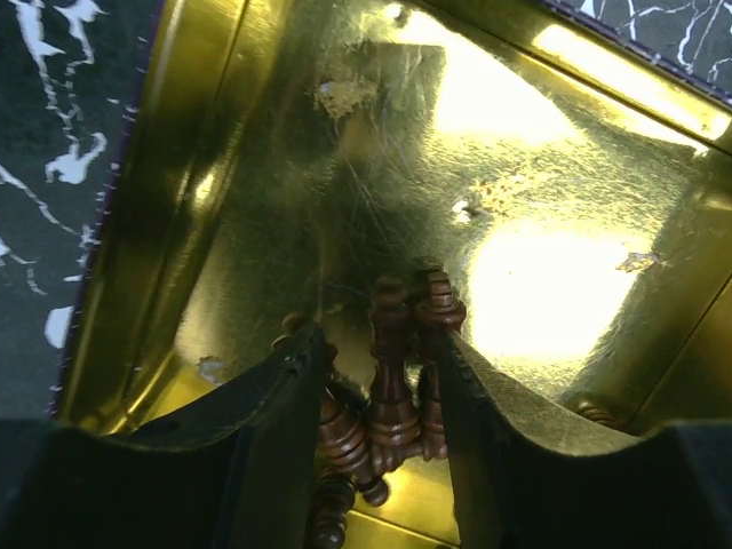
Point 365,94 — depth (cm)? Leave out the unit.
14.1
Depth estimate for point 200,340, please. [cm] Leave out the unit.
16.7
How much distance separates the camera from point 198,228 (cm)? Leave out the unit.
15.4
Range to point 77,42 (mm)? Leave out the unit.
147
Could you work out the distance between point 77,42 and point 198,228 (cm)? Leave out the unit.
6.3
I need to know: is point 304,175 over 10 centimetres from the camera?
Yep.
